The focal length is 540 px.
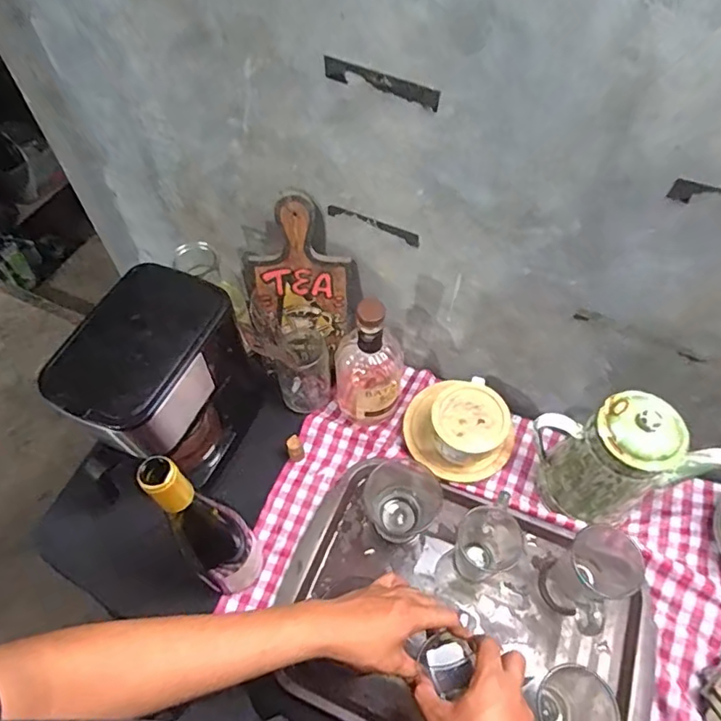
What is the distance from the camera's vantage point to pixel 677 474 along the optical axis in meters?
0.627

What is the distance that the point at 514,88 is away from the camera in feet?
1.550

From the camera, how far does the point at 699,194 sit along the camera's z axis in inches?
18.45

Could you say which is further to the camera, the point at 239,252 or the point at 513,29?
the point at 239,252

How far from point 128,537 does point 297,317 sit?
0.373 metres

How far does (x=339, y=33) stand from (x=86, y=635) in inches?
21.80

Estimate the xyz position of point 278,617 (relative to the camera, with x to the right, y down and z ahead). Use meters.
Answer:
(-0.073, 0.229, 0.481)

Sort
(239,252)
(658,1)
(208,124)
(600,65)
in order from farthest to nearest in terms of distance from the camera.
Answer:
1. (239,252)
2. (208,124)
3. (600,65)
4. (658,1)

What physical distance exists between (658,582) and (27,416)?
1650 mm

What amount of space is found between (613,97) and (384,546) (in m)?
0.565

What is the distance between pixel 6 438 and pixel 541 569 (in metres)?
1.521

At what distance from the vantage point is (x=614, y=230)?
1.749 ft

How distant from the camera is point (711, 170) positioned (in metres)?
0.449

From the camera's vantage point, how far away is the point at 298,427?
811mm

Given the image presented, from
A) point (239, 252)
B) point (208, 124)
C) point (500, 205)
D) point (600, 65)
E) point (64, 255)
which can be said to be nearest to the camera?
point (600, 65)

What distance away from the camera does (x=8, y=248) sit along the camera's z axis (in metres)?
2.092

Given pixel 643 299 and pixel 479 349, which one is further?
pixel 479 349

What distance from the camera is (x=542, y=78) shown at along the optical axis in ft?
1.492

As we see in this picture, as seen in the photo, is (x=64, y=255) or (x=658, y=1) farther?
(x=64, y=255)

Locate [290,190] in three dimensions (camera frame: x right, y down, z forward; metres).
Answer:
(-0.087, -0.212, 0.673)

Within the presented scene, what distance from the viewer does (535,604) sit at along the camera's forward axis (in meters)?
0.678

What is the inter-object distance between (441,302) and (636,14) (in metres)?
0.397

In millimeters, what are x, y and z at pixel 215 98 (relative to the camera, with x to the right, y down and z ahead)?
(-170, -308, 636)
